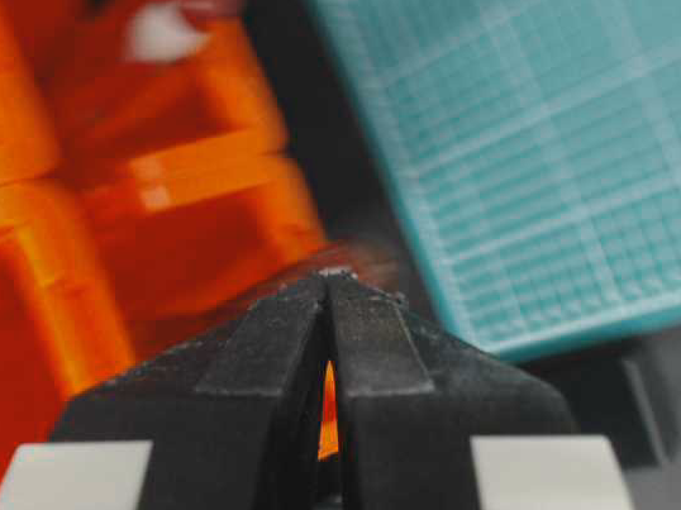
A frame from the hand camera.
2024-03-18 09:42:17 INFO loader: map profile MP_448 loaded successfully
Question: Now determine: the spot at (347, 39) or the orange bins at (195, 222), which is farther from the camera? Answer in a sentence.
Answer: The spot at (347, 39) is the more distant one.

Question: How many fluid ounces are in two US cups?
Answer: Two US cups hold 16 US fluid ounces.

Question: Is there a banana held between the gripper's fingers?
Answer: No, there is no banana between the gripper's fingers.

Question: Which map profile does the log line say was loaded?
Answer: MP_448

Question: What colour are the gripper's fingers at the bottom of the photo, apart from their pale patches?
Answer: The gripper's fingers are black.

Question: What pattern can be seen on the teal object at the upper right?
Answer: It has a grid pattern of crossing lines.

